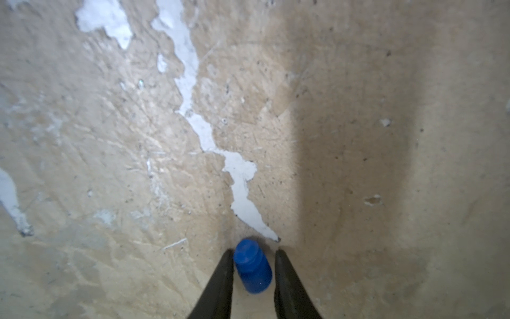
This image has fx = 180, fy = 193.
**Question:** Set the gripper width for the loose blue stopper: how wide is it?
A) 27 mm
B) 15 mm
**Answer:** B

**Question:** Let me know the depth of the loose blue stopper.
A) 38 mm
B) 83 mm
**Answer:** B

